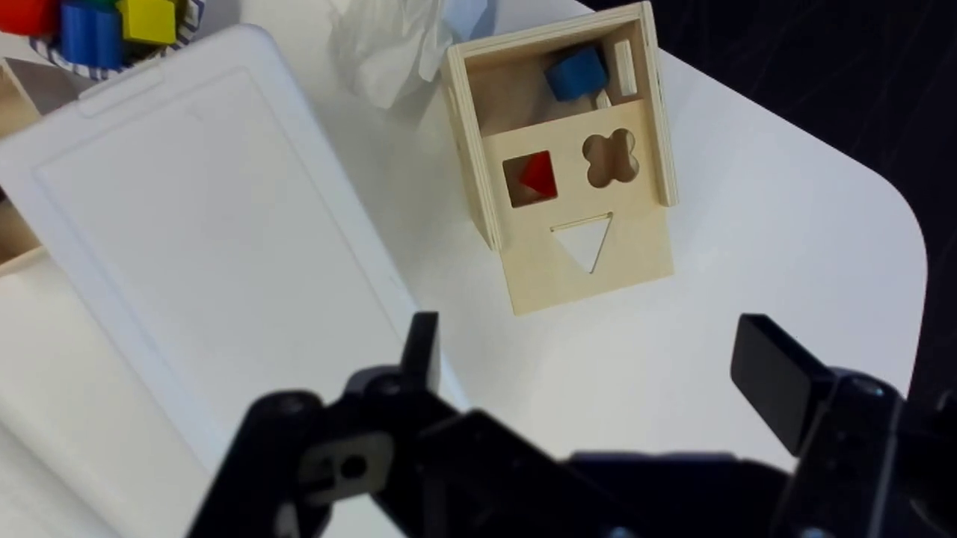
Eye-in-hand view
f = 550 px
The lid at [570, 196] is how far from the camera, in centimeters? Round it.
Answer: 39 centimeters
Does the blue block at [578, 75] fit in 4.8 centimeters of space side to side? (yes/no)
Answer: yes
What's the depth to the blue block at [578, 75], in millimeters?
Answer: 437 millimeters
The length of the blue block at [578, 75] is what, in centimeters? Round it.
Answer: 5 centimeters
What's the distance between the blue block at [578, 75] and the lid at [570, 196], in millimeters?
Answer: 111 millimeters
